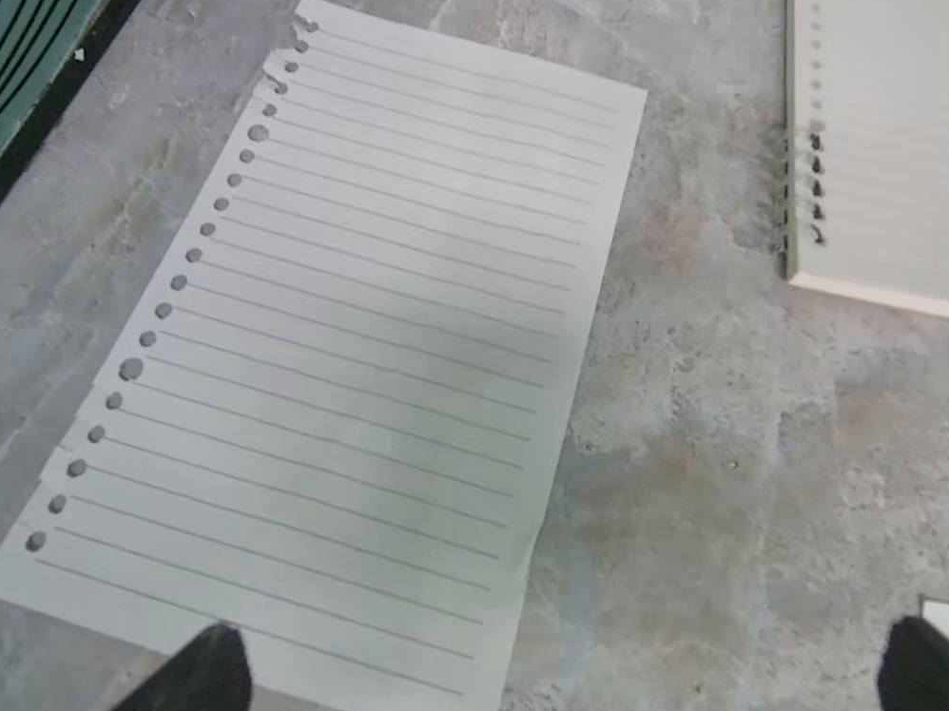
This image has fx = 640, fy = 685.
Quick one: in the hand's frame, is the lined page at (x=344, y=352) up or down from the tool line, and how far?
Down: 1.1 in.
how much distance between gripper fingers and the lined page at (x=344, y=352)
5.4 in.
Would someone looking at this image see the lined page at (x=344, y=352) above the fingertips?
Yes.
